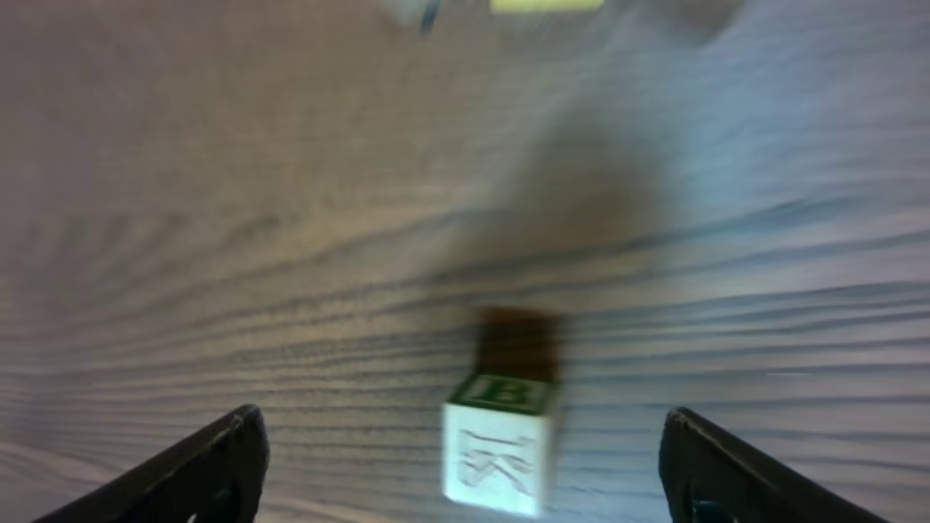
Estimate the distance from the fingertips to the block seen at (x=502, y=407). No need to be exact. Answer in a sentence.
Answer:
The fingertips are 4 cm from the block seen at (x=502, y=407).
